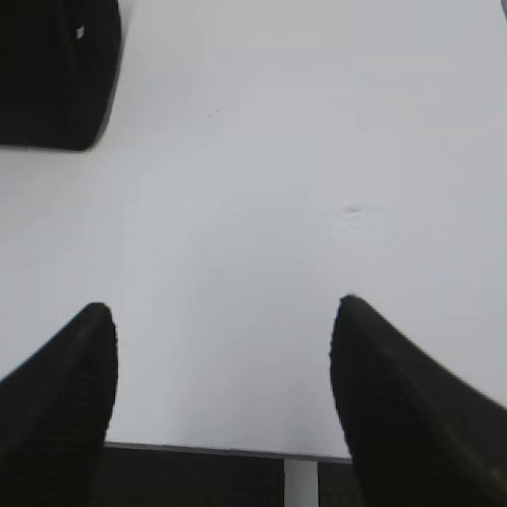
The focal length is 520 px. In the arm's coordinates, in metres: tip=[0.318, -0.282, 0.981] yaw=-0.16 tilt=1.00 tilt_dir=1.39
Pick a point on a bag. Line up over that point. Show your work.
Bag: pixel (31, 74)
Spot straight below the gripper: (208, 483)
Gap right in the picture ≈ -0.136 m
Gap up in the picture ≈ 0.274 m
Picture right, in the arm's axes = (cos(yaw), sin(yaw)) = (cos(-0.16), sin(-0.16)) = (0.987, -0.159)
Picture up, in the arm's axes = (-sin(yaw), cos(yaw)) = (0.159, 0.987)
Move = gap right * picture right + gap up * picture up = -0.136 * (0.987, -0.159) + 0.274 * (0.159, 0.987) = (-0.091, 0.292) m
Goal = tip + move = (0.318, -0.282) + (-0.091, 0.292) = (0.227, 0.010) m
Distance to move = sqrt((-0.091)^2 + 0.292^2) = 0.306 m
Lined up already (within 0.02 m)? 0.306 >= 0.02, so no
